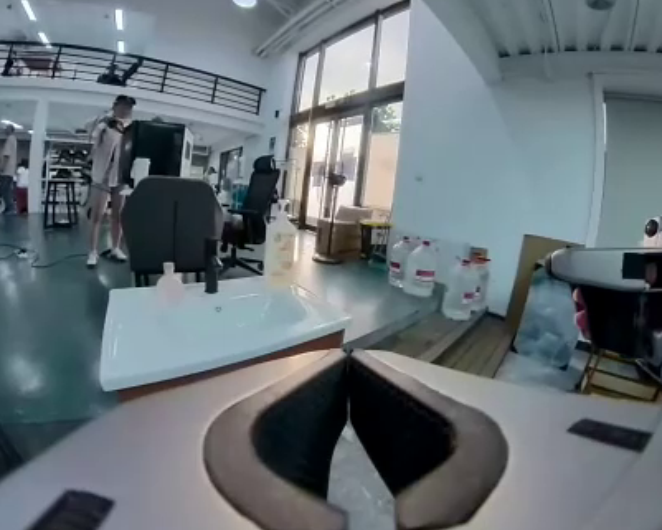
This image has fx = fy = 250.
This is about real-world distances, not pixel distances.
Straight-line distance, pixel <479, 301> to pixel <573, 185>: 1.465 metres.
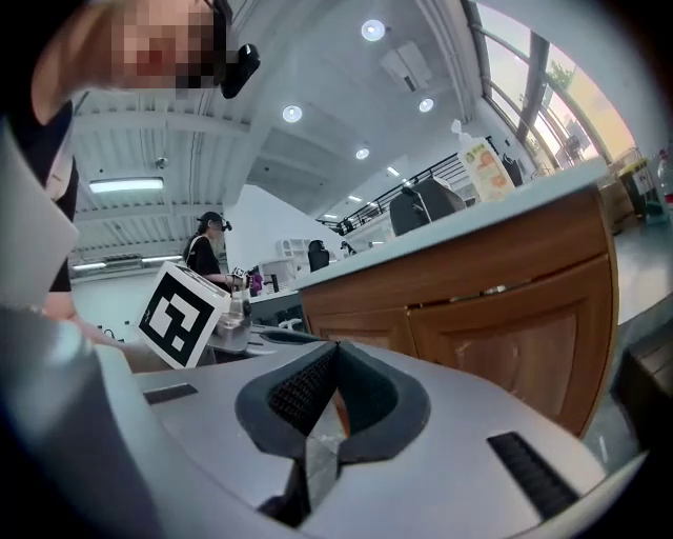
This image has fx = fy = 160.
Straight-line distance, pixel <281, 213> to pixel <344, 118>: 4.015 metres.
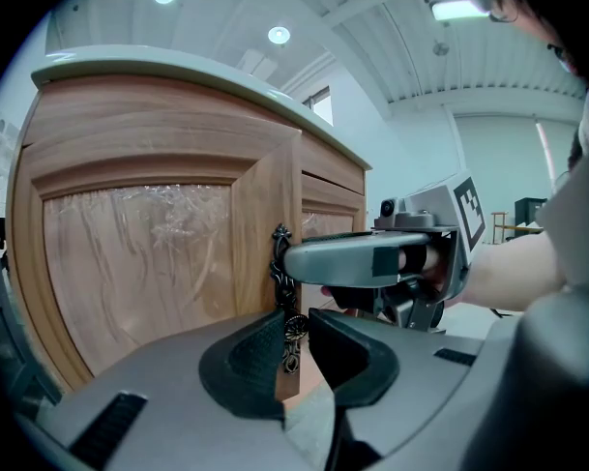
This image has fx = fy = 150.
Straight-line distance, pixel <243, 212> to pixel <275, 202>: 0.025 metres.
